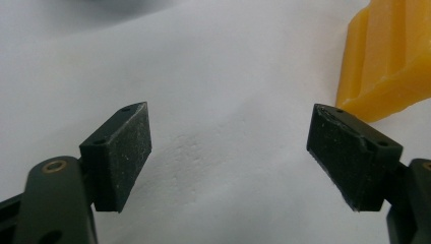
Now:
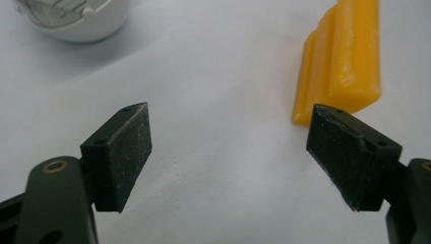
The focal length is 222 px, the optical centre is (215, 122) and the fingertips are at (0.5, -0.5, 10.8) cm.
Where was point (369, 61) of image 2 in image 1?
out of view
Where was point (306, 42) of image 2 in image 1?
[352, 22]
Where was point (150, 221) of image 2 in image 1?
[159, 213]
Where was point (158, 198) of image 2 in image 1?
[169, 185]
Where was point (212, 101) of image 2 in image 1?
[242, 76]
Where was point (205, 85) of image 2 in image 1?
[235, 58]
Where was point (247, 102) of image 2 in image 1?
[283, 81]
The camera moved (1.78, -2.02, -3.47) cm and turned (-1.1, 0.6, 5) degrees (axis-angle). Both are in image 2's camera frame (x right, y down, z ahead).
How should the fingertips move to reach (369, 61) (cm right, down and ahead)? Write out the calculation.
Match in image 1: out of view, so can't triangulate
Depth by eye ≈ 14.6 cm
Right of the camera ≈ 10.3 cm
Down from the camera ≈ -4.1 cm
From the fingertips = (right, down, depth) - fingertips = (10.3, -4.1, 14.6) - (0.5, -0.5, 10.8) = (9.8, -3.6, 3.8) cm
If I closed now, would that point be between the fingertips? no
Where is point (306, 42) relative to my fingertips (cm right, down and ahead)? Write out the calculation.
Match in image 1: (352, 22)
Lens distortion: small
Corrected for the turn = (352, 22) rotated by (1.1, -0.6, -5) degrees = (341, 6)
Shift in y = 6 - 42 = -36 px
Pixels from centre = 6 - 122 = -116 px
Depth = (focal length × move down - pixels from centre × move ahead) / shift = (222 × (-2.02) - (-116) × (-3.47)) / (-36) = (-448.44 - 402.52) / (-36) = -850.96 / (-36) = 23.6 cm
Right of the camera ≈ 9.8 cm
Down from the camera ≈ -8.6 cm
From the fingertips = (right, down, depth) - fingertips = (9.8, -8.6, 23.6) - (0.5, -0.5, 10.8) = (9.3, -8.1, 12.8) cm
If I closed now, would that point be between the fingertips? no
